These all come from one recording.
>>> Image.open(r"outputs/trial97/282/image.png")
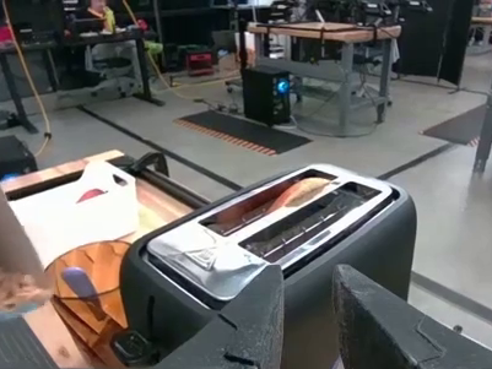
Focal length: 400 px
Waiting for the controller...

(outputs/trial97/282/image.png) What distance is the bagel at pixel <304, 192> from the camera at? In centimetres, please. ~35.0cm
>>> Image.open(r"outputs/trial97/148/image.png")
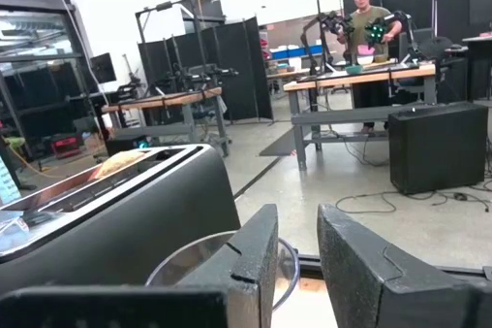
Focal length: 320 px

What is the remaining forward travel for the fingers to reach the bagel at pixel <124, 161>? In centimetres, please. ~20.0cm
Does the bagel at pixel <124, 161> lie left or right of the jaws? Left
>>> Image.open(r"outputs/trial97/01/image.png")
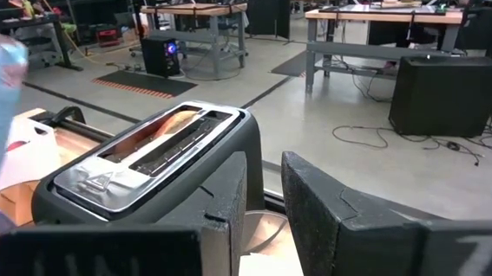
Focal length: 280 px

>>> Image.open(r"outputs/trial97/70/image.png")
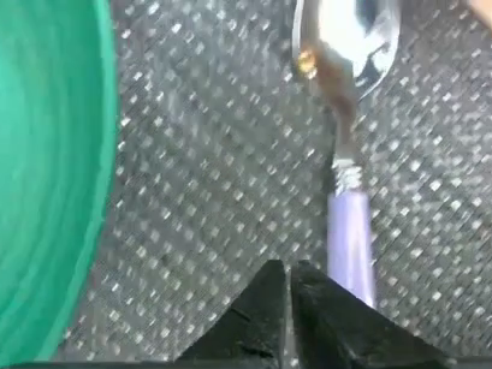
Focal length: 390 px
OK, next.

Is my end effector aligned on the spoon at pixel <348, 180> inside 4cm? Yes
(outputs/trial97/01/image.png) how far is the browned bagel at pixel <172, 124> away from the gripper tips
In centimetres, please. ~24.2cm
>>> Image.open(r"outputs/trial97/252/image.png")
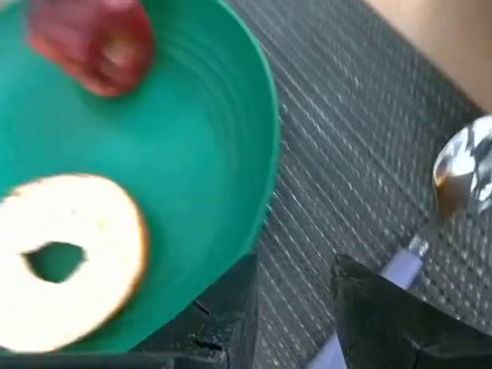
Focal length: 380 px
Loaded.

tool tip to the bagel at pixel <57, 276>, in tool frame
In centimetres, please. Left by 13.7cm / down by 6.3cm / forward by 10.5cm
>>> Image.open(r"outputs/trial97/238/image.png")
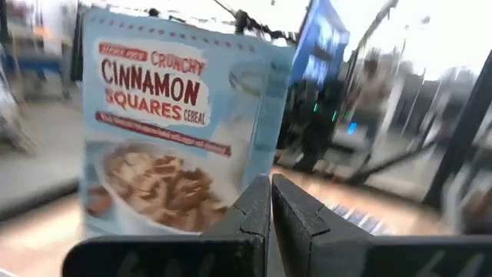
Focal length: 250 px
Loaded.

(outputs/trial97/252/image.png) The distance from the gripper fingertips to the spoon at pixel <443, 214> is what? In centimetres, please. ~12.3cm
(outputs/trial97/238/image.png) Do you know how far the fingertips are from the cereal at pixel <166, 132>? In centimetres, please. ~19.2cm
